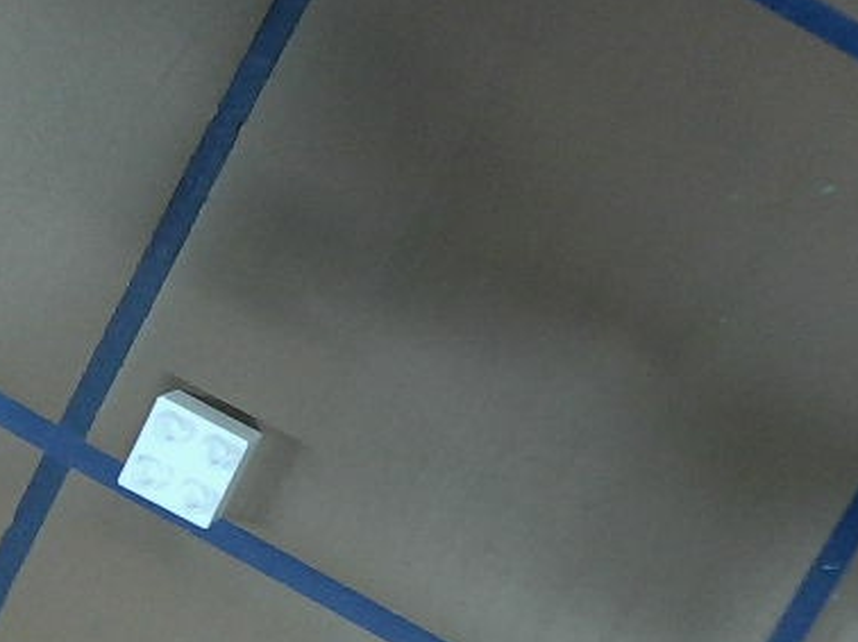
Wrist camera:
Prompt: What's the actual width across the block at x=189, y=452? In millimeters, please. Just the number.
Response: 34

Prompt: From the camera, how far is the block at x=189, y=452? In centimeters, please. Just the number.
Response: 33.7

